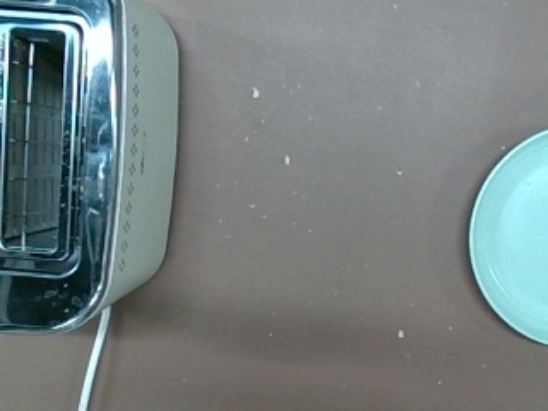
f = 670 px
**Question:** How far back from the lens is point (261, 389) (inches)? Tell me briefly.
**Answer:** It's about 24.1in away.

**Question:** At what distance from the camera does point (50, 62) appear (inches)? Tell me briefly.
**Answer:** Depth: 18.5in.

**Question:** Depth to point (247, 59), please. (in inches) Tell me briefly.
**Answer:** 23.4in from the camera.

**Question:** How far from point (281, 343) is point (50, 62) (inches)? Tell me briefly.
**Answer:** I get 12.2in.

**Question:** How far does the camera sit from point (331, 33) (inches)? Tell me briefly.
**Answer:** Approximately 23.1in.

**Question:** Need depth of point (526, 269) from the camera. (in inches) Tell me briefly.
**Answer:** Close to 22.8in.

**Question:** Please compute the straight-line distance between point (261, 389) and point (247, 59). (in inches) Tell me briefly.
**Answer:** Around 11.8in, point to point.

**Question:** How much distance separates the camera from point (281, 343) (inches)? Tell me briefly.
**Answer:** I'd say 23.9in.

